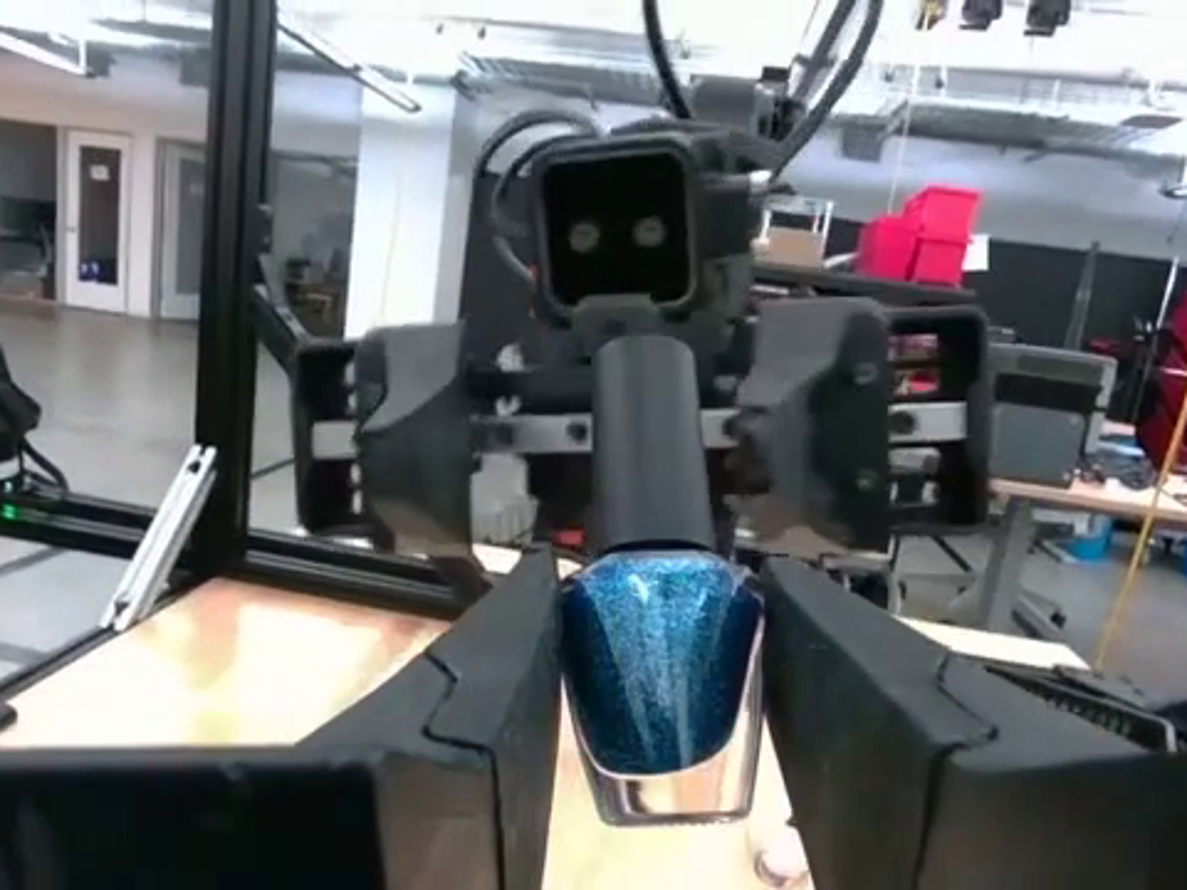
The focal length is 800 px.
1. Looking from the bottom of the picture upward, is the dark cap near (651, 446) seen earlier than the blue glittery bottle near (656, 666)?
no
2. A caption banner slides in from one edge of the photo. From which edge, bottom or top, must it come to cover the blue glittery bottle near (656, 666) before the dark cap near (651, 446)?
bottom
